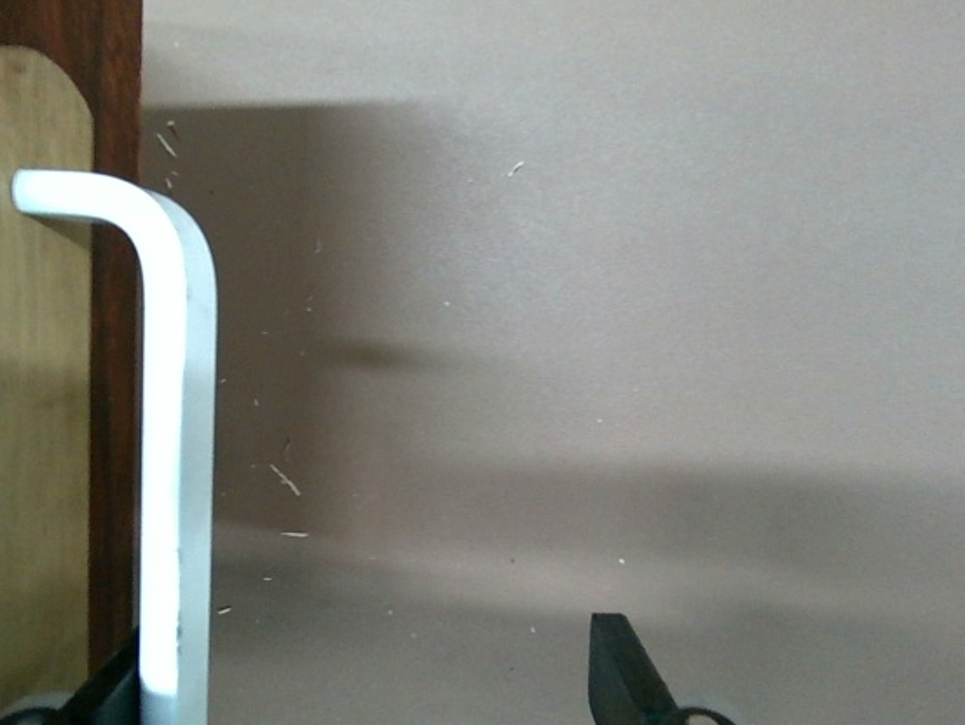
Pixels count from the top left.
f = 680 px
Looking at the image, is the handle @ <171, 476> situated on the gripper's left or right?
Left.
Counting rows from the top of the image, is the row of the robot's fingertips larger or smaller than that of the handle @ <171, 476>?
Larger.
